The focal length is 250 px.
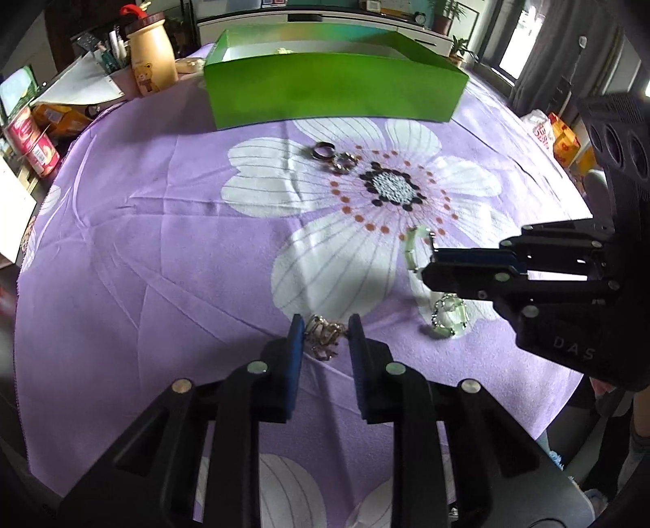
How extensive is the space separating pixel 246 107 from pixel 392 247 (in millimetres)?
181

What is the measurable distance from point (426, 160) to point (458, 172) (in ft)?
0.117

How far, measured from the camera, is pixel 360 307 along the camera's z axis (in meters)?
0.143

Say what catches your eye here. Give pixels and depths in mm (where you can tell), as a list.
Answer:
- open green box (333, 97): 206 mm
- purple flowered cloth (162, 252): 145 mm
- small gold-coloured brooch (322, 337): 117 mm
- cream bear-printed bottle (150, 61)

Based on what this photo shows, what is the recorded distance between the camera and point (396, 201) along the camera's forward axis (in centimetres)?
18.4

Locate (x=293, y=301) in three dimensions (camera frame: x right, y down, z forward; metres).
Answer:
(-0.018, 0.025, 0.141)

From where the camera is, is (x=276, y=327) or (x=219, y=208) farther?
(x=219, y=208)

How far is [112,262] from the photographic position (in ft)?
0.445

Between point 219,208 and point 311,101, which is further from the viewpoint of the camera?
point 311,101

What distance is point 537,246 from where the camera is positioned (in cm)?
10.6

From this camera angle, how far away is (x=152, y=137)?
0.201 meters

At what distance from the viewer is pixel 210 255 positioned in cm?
14.8

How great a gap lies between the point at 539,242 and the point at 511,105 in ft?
8.094

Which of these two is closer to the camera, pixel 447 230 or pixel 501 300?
pixel 501 300

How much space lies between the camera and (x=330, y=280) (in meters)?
0.150

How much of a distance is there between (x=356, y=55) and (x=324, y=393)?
0.256 metres

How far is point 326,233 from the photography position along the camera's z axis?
164 millimetres

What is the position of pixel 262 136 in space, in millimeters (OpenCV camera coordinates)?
(-58, -112, 206)
